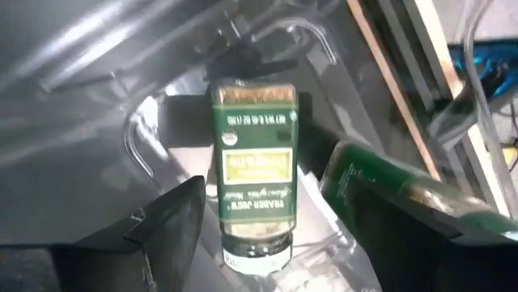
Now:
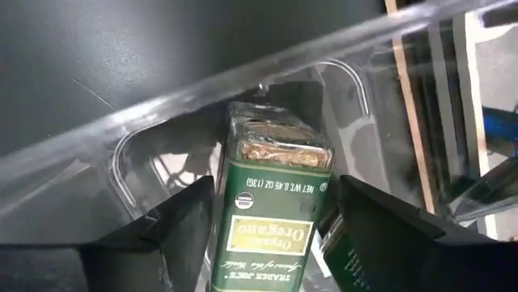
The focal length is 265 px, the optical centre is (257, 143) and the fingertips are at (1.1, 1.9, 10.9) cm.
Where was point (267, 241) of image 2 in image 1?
[256, 171]
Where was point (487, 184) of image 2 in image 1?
[461, 103]
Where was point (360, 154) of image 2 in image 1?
[343, 102]
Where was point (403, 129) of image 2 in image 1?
[375, 72]
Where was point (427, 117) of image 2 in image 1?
[394, 58]
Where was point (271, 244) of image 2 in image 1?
[261, 173]
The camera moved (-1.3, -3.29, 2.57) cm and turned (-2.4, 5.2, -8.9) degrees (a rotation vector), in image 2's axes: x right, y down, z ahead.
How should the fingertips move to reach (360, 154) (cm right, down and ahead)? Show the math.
Same point in image 1: (343, 102)
Lens distortion: small
With the camera's turn undone = (343, 102) rotated by (2.4, -5.2, 8.9) degrees = (324, 104)
Shift in y = 104 − 154 = -50 px
Pixels from centre = 104 − 143 = -39 px
Depth = (focal length × move down − pixels from centre × move ahead) / shift = (265 × (-3.29) − (-39) × 2.57) / (-50) = (-871.85 − (-100.23)) / (-50) = -771.62 / (-50) = 15.4 cm
Right of the camera = (x − centre x) × depth / focal length = (360 − 257) × 15.4 / 265 = 6.0 cm
Down from the camera = (y − centre y) × depth / focal length = (154 − 143) × 15.4 / 265 = 0.6 cm
Offset = (right, down, depth) − fingertips = (6.0, 0.6, 15.4) − (1.1, 1.9, 10.9) = (4.9, -1.3, 4.5) cm
Is that point where the fingertips would close? no
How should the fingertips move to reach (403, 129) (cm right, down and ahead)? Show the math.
Same point in image 1: (375, 72)
Lens distortion: small
With the camera's turn undone = (375, 72) rotated by (2.4, -5.2, 8.9) degrees = (358, 80)
Shift in y = 80 − 129 = -49 px
Pixels from centre = 80 − 143 = -63 px
Depth = (focal length × move down − pixels from centre × move ahead) / shift = (265 × (-3.29) − (-63) × 2.57) / (-49) = (-871.85 − (-161.91)) / (-49) = -709.94 / (-49) = 14.5 cm
Right of the camera = (x − centre x) × depth / focal length = (403 − 257) × 14.5 / 265 = 8.0 cm
Down from the camera = (y − centre y) × depth / focal length = (129 − 143) × 14.5 / 265 = -0.8 cm
Offset = (right, down, depth) − fingertips = (8.0, -0.8, 14.5) − (1.1, 1.9, 10.9) = (6.9, -2.7, 3.6) cm
Is that point where the fingertips would close? no
